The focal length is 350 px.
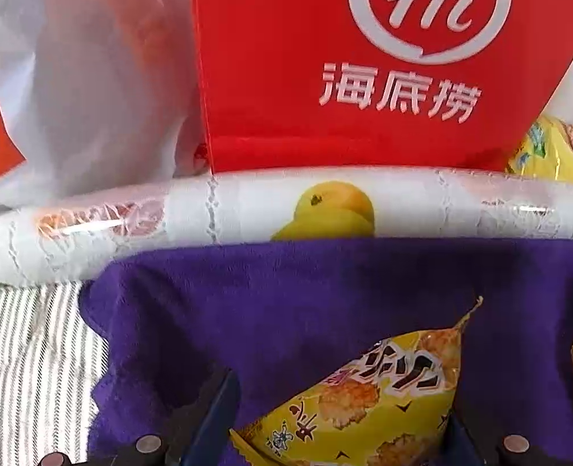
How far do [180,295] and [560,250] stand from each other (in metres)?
0.25

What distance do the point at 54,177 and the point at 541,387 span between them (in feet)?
1.03

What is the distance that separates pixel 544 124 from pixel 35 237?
40.5cm

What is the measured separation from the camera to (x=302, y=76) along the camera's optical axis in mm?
177

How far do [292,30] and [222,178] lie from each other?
83 mm

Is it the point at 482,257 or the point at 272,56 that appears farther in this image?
the point at 482,257

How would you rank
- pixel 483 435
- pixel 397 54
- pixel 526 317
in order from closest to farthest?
pixel 483 435 → pixel 397 54 → pixel 526 317

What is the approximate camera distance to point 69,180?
0.17m

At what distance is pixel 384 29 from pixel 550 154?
211 millimetres

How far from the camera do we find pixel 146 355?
0.464 ft

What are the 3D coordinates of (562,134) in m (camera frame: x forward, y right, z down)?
(0.261, 0.265, -0.110)

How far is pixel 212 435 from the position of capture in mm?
79

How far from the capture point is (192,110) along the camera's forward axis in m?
0.23

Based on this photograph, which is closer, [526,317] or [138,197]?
[138,197]

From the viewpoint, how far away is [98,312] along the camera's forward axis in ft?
0.57

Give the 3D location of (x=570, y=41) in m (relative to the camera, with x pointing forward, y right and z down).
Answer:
(0.138, 0.162, -0.127)

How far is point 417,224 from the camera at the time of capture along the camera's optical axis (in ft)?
0.59

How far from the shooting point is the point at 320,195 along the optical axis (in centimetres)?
17.2

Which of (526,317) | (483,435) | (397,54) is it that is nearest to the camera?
(483,435)

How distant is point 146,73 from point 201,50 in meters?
0.04

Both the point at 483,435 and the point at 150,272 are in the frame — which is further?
the point at 150,272

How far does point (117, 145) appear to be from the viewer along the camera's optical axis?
0.19 meters

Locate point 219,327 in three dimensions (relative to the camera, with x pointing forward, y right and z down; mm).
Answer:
(178, -36, 48)
